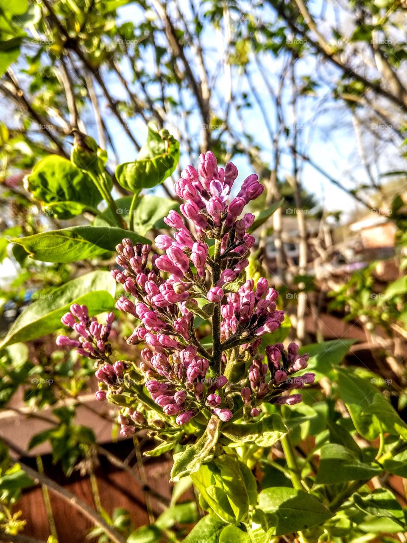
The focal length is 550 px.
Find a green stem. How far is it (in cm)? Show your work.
Position in the image: (216, 316)
Endpoints: (215, 377), (217, 239)
Size in pixels = √((217 - 215)² + (377 - 239)²) = 138 px
Actual size ≈ 4.8 cm
Distance from the camera = focal length × actual size / size in pixels = 550 × 4.8 / 138 = 19.1 cm
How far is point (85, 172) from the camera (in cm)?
25.9
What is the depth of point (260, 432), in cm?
18.6
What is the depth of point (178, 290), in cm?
18.6
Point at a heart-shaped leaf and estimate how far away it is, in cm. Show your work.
Position in the image: (75, 243)
Endpoints: (12, 242), (149, 240)
Size in pixels = √((149 - 12)² + (242 - 240)²) = 137 px
Actual size ≈ 5.7 cm
Distance from the camera = focal length × actual size / size in pixels = 550 × 5.7 / 137 = 22.9 cm
